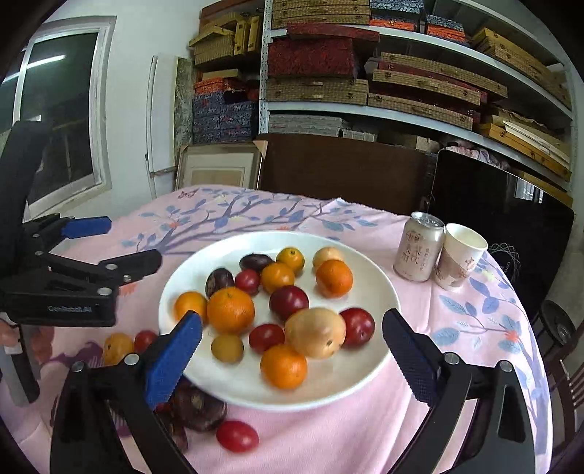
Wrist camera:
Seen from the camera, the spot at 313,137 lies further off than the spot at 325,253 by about 74.4 cm.
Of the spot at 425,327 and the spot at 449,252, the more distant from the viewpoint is the spot at 449,252.
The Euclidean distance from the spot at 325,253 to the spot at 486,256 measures 37.5 cm.
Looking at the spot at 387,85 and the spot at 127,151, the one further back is the spot at 127,151.
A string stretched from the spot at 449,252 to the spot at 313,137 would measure 96.0 cm.
